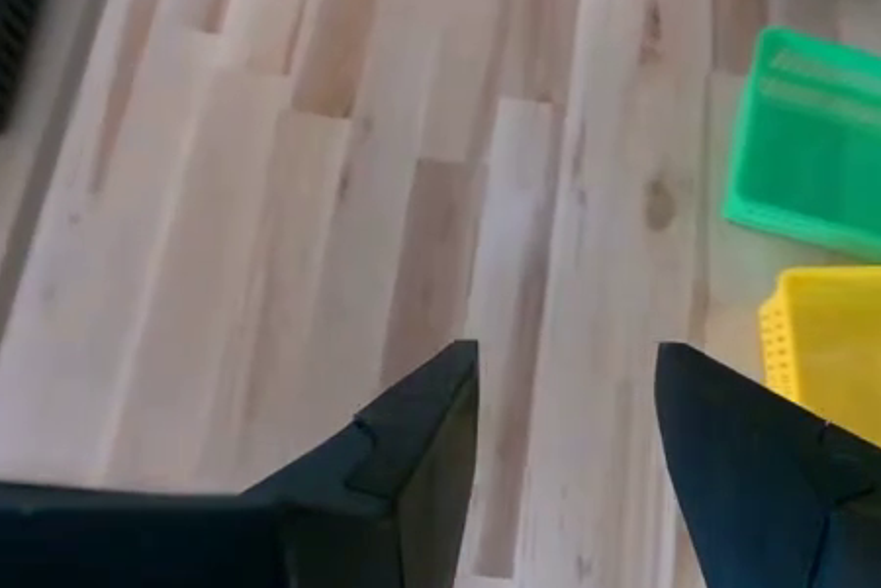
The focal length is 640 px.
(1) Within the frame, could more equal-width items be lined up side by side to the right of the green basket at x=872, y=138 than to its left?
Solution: no
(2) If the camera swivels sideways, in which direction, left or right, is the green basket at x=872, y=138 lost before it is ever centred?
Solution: left
